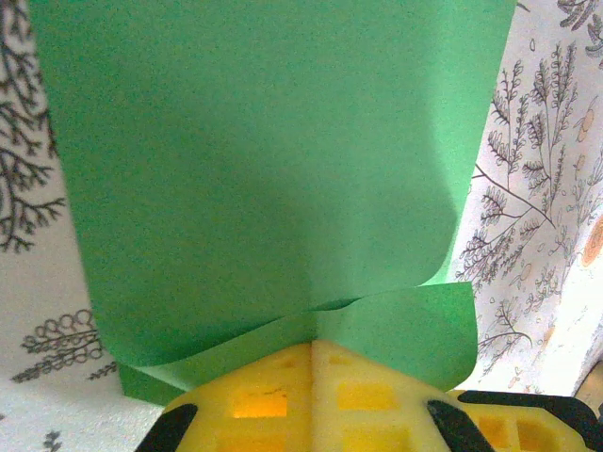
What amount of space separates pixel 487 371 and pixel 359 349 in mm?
119

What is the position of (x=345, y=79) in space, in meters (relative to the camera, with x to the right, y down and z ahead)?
(0.008, -0.028, 0.070)

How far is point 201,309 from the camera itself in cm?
6.9

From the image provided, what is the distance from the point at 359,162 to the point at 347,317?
4.1cm

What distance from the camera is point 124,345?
63mm

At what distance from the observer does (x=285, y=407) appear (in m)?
0.073

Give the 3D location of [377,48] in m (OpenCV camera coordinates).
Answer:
(0.014, -0.035, 0.072)

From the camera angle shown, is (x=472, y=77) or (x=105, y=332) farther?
(x=472, y=77)

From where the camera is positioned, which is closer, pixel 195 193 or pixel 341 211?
pixel 195 193

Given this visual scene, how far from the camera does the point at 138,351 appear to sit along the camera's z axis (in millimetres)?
65

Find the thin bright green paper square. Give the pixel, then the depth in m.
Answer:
[264, 169], 0.067 m

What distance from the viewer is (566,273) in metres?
0.210

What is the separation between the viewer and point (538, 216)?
0.510 ft

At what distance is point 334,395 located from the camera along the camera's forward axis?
67mm

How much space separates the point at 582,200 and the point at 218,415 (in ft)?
0.664

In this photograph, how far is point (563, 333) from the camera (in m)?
0.256

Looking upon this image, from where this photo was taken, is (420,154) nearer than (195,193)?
No

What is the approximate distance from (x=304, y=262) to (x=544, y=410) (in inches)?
3.78
